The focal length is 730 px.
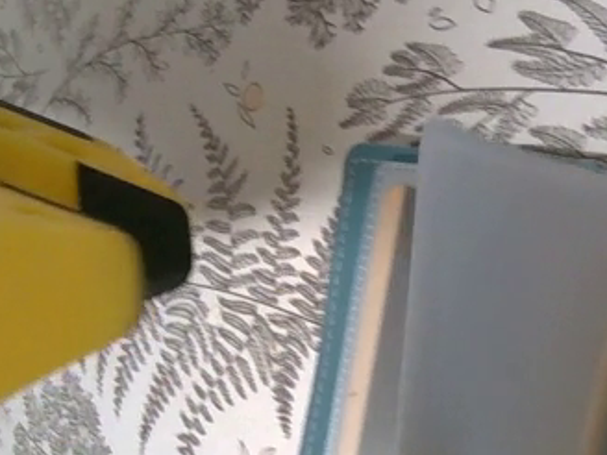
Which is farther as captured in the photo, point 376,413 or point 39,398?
point 39,398

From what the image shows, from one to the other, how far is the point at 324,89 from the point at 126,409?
12.0 cm

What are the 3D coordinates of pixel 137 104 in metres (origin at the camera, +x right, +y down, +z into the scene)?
(-0.050, -0.037, 0.239)

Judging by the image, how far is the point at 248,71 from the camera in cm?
19.6

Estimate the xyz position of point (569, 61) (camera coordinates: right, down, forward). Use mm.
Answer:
(47, -29, 125)

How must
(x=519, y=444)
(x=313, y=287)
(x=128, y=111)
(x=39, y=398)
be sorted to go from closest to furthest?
(x=519, y=444) → (x=313, y=287) → (x=128, y=111) → (x=39, y=398)

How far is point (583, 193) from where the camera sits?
104mm

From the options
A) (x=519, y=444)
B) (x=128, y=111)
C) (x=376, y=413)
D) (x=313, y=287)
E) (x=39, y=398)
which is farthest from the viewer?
(x=39, y=398)

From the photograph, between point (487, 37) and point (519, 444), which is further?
point (487, 37)

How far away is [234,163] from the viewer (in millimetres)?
197

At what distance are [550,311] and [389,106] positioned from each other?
0.070 metres

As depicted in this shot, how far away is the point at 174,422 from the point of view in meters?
0.208

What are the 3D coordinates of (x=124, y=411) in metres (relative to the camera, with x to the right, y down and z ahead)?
(-0.054, 0.057, 0.229)

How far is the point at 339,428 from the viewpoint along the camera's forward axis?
144 millimetres

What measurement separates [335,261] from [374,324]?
2.6 centimetres

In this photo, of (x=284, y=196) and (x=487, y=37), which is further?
(x=284, y=196)

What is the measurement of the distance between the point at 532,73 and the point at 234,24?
97 mm

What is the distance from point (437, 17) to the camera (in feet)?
0.488

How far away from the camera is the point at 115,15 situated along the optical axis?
0.833ft

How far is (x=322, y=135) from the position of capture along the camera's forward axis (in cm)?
17.2

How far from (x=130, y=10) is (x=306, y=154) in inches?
4.05

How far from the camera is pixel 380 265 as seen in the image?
139 mm

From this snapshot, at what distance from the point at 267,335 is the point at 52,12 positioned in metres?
0.174
